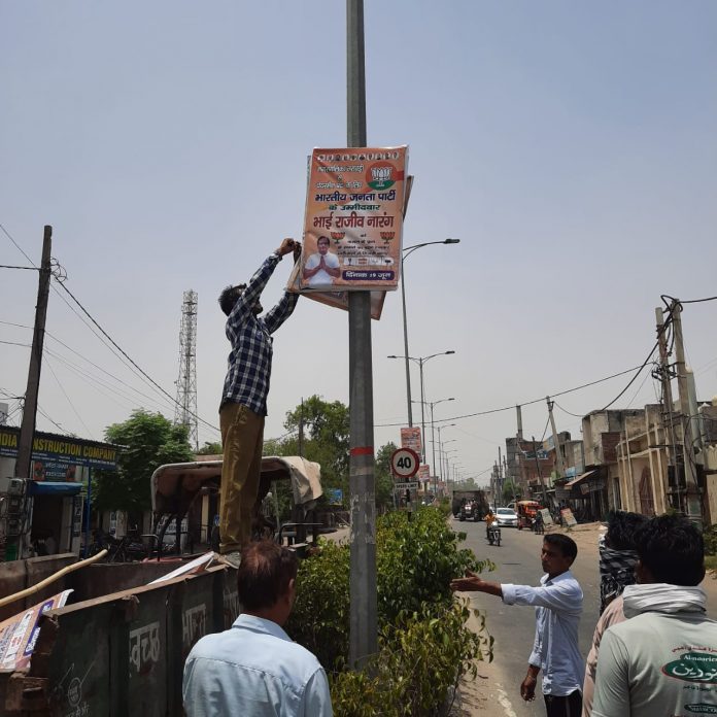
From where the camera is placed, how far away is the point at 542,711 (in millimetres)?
6688

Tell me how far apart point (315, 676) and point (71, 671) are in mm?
963

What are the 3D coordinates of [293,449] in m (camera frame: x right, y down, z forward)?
(-6.30, 8.77, 65.69)

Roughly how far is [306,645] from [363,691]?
7.82ft

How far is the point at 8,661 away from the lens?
2549 mm

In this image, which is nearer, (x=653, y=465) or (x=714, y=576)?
(x=714, y=576)

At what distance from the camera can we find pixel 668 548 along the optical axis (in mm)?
2479

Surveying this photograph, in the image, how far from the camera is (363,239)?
179 inches

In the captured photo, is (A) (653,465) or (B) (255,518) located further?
(A) (653,465)

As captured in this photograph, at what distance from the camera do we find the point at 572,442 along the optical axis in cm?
5681

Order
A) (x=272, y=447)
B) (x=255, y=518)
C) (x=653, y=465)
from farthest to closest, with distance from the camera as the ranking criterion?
(x=272, y=447), (x=653, y=465), (x=255, y=518)

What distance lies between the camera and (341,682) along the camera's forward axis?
12.1 ft

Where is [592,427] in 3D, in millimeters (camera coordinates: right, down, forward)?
(16816, 4915, 48969)

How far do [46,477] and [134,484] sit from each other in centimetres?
539

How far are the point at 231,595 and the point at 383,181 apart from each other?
9.41 feet

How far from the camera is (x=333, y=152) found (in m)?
4.67

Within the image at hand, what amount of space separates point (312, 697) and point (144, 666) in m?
1.34

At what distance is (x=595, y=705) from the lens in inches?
89.1

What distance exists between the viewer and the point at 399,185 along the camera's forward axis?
4629 mm

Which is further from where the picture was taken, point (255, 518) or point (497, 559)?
point (497, 559)

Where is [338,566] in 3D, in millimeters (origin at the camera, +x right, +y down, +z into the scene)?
(-170, 1760, 5785)

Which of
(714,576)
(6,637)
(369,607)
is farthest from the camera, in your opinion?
(714,576)

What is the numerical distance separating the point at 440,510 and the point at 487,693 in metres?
6.21
